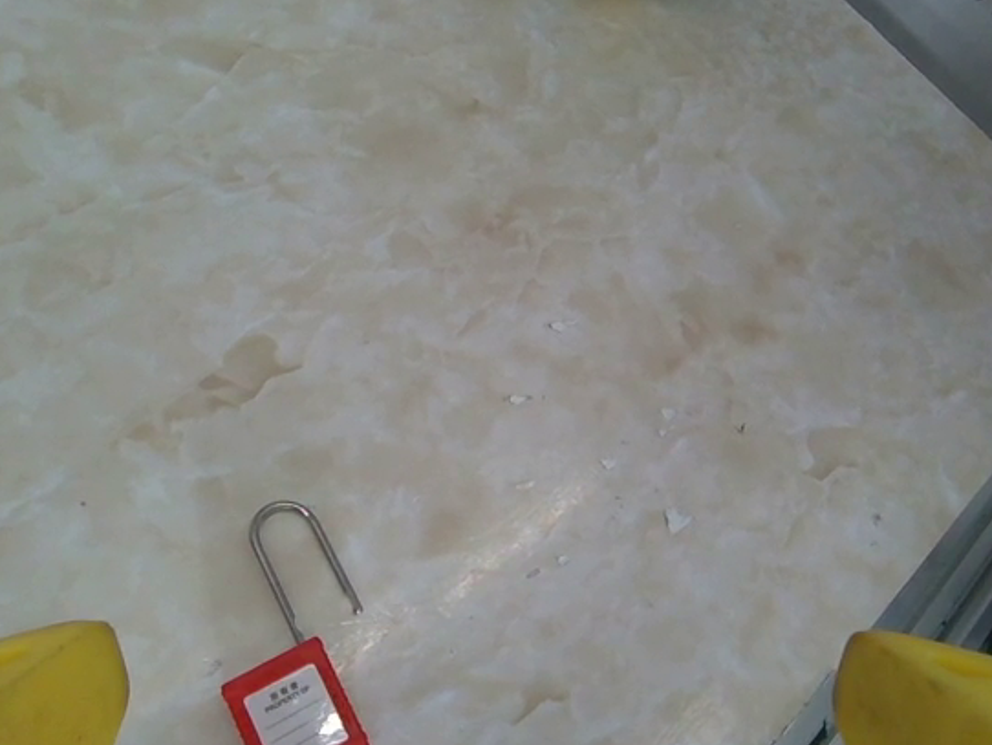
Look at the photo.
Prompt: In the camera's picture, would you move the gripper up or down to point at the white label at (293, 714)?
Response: down

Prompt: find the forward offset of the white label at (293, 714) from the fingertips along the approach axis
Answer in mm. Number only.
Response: 111

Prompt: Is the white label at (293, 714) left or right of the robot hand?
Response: left

